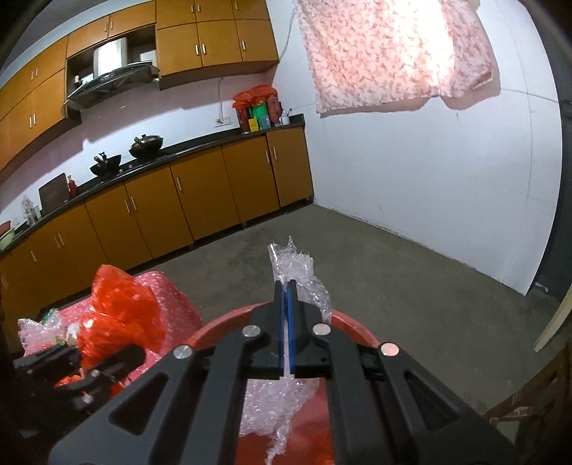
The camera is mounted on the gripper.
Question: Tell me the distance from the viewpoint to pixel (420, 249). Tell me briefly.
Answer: Looks like 1146 mm.

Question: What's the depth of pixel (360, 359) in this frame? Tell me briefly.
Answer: Somewhere near 69 mm.

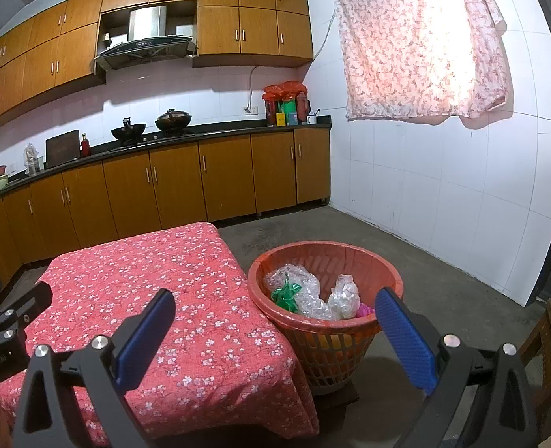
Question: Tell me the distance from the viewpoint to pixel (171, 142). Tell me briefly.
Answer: Looks like 1580 mm.

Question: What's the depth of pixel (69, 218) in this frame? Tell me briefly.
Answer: Somewhere near 1381 mm.

